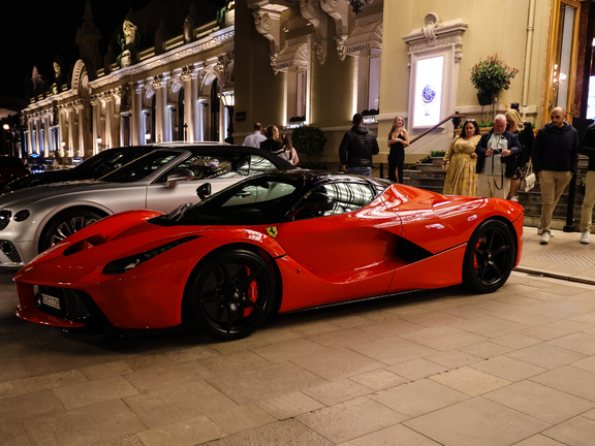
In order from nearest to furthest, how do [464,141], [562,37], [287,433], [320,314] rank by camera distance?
[287,433] < [320,314] < [464,141] < [562,37]

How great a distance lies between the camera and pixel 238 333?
4.03 meters

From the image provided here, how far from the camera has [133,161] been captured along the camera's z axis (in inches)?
275

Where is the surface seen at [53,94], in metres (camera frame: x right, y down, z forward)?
(-30.83, -16.23, 68.90)

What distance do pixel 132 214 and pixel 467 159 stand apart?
5648mm

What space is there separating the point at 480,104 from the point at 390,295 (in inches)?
388

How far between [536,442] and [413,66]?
13.9 meters

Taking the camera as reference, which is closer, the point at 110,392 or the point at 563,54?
the point at 110,392

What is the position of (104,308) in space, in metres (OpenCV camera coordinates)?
(-1.25, 0.55, 3.54)

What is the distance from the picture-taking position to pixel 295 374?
3.46 meters

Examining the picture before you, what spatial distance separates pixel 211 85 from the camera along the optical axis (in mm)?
33754

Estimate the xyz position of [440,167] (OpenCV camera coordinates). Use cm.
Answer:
(353, -136, 1357)

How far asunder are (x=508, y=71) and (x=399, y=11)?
407 centimetres

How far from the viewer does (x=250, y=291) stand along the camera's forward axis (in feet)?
13.4

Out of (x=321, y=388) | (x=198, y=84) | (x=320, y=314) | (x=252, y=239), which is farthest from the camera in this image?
(x=198, y=84)

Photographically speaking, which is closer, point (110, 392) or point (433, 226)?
point (110, 392)

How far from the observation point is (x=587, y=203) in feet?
27.6

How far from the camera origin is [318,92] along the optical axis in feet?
68.9

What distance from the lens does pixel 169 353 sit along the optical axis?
3.79 m

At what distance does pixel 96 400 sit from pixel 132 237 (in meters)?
1.26

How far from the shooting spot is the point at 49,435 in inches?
103

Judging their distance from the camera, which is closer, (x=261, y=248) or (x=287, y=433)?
(x=287, y=433)

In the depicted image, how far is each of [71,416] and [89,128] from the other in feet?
194
